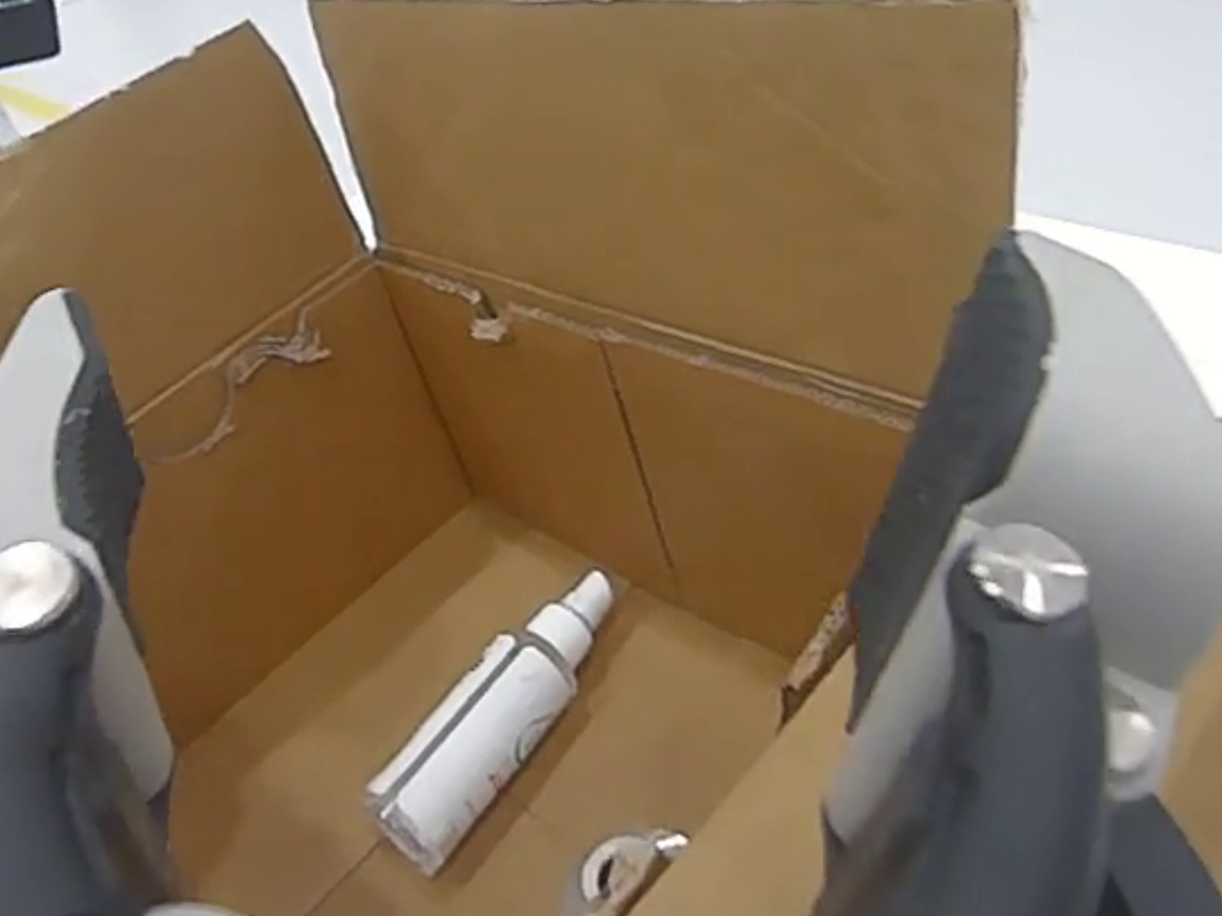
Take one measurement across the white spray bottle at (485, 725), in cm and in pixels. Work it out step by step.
Physical size ≈ 13.8 cm
Edge pixels: (392, 841), (606, 576)
Size in pixels = √((606 - 392)² + (841 - 576)²) = 341 px
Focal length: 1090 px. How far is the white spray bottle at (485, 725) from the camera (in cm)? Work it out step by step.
Depth = focal length × physical size / size in pixels = 1090 × 13.8 / 341 = 44.1 cm
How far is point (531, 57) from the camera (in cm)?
38.8
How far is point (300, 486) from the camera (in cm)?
52.7
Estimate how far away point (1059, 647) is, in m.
0.08
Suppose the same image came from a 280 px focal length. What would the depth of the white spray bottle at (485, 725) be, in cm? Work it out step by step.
Depth = focal length × physical size / size in pixels = 280 × 13.8 / 341 = 11.3 cm
